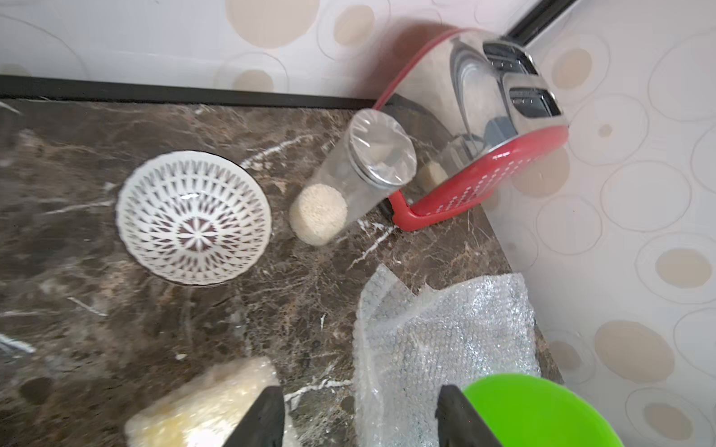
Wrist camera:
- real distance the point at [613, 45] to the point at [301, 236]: 54.0cm.
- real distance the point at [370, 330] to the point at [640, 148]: 48.4cm.
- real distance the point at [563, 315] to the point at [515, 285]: 16.6cm.
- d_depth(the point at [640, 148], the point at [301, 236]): 11.3cm.
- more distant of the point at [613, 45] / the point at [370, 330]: The point at [613, 45].
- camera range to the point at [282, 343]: 30.2cm.
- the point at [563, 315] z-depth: 58.3cm.
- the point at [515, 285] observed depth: 51.2cm.
